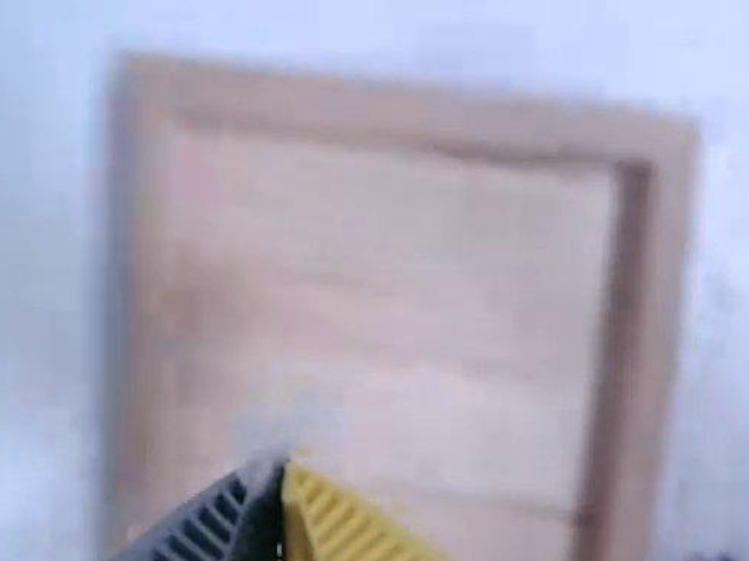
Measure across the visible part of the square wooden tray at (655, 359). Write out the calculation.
Real size ≈ 12.8 cm
Edges: (111, 335), (670, 396)
Apparent size = √((670 - 111)² + (396 - 335)²) = 562 px
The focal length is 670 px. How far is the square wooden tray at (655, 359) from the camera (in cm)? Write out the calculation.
Depth = focal length × real size / apparent size = 670 × 12.8 / 562 = 15.3 cm
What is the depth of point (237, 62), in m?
0.145
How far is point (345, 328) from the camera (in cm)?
15.4
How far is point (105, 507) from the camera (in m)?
0.157
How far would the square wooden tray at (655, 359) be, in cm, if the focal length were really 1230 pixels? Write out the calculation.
Depth = focal length × real size / apparent size = 1230 × 12.8 / 562 = 28.0 cm
